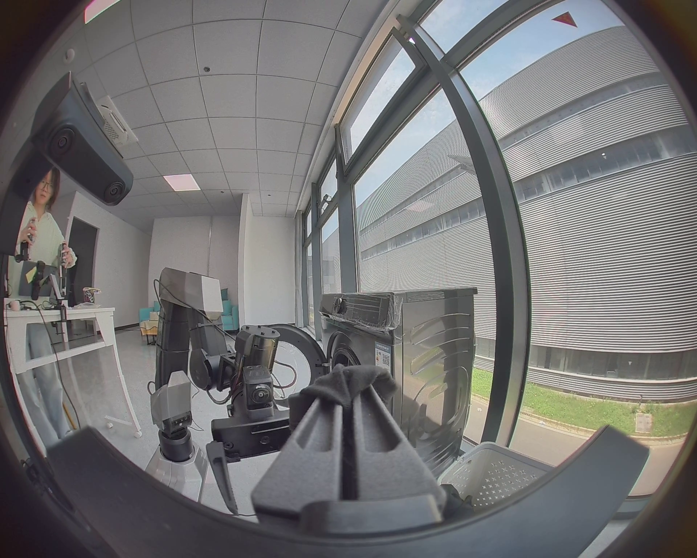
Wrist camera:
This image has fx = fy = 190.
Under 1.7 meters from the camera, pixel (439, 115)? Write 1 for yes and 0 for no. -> 1
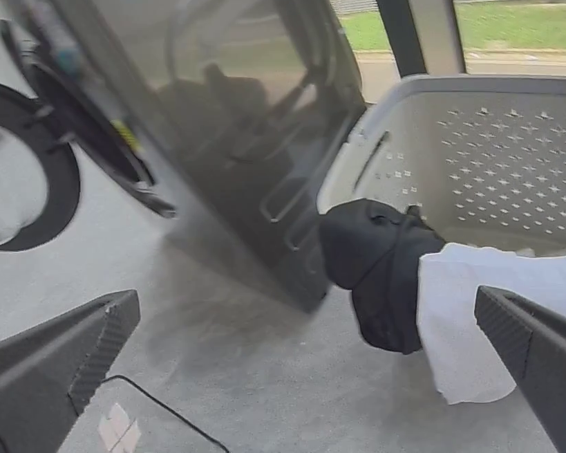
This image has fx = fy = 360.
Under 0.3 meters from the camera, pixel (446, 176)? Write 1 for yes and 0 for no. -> 0
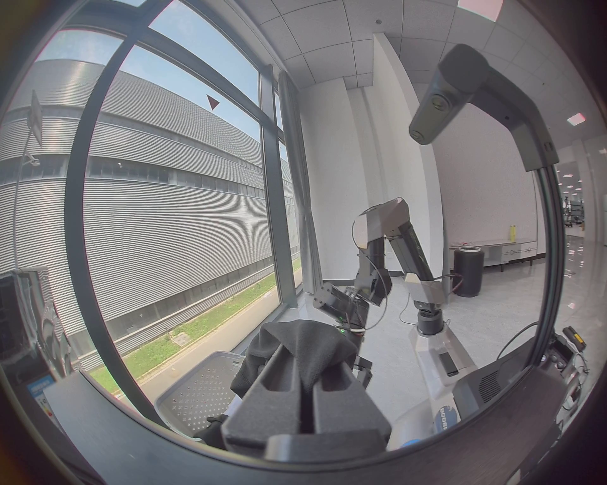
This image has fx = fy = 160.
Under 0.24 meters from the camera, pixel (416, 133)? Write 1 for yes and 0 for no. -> 1
